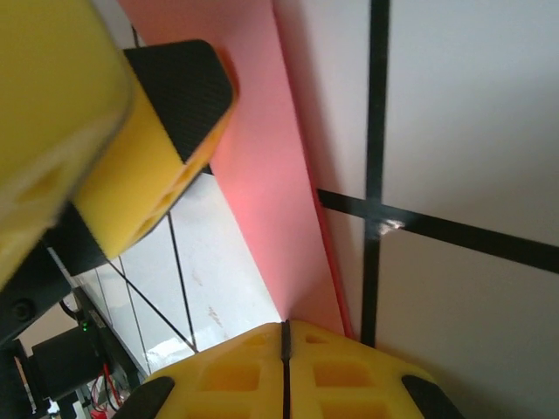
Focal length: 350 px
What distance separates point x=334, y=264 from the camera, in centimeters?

8.0cm

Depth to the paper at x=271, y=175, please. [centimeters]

8.5cm

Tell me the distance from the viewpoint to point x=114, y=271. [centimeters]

26.3cm

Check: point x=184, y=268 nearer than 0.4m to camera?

Yep

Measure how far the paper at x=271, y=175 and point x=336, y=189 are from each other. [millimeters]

19mm

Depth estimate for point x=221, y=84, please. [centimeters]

7.9cm

